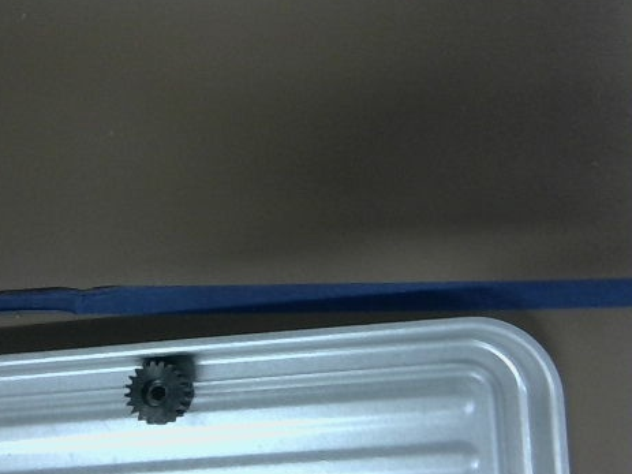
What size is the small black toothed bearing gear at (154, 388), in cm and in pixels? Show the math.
Physical size ≈ 2.2 cm
Opposite edges: (136, 370), (181, 415)
Size in the image = √((181 − 136)² + (415 − 370)²) = 64 px
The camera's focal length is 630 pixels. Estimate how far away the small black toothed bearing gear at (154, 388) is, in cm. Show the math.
Distance from the camera = focal length × physical size ÷ size in the image = 630 × 2.2 ÷ 64 = 21.7 cm
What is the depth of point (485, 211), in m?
0.22
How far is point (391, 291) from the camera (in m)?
0.22
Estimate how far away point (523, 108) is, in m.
0.22
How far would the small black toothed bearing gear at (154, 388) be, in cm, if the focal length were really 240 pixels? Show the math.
Distance from the camera = focal length × physical size ÷ size in the image = 240 × 2.2 ÷ 64 = 8.2 cm
